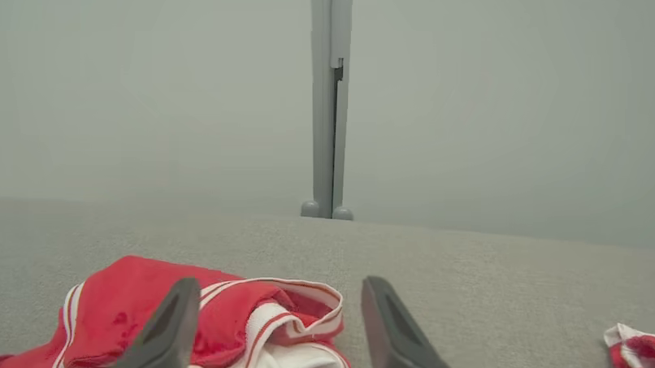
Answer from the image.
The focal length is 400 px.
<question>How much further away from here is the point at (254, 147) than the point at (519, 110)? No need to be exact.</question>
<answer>Roughly 12 cm.</answer>
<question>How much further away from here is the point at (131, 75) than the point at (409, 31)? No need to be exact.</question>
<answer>Roughly 11 cm.</answer>
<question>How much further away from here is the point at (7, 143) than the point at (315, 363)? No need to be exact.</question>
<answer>Roughly 70 cm.</answer>
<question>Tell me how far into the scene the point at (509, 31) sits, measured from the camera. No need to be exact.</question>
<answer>Roughly 64 cm.</answer>
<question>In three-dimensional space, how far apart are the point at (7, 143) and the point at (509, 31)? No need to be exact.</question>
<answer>Roughly 105 cm.</answer>
